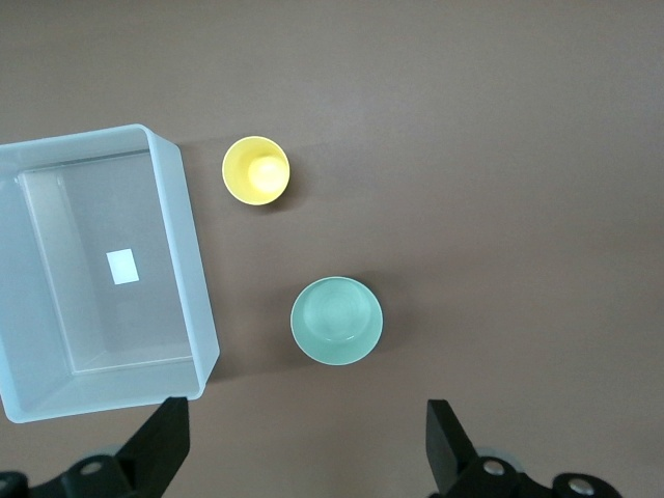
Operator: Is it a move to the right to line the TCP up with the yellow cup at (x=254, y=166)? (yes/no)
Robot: No
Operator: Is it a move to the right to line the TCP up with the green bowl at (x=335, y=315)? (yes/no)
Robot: Yes
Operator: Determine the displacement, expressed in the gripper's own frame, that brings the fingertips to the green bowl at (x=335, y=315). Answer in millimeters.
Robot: The gripper should go 10 mm right, 61 mm down and 399 mm forward.
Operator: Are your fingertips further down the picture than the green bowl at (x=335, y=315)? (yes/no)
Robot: Yes.
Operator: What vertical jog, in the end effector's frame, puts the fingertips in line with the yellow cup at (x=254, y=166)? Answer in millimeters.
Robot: Approximately 144 mm up.
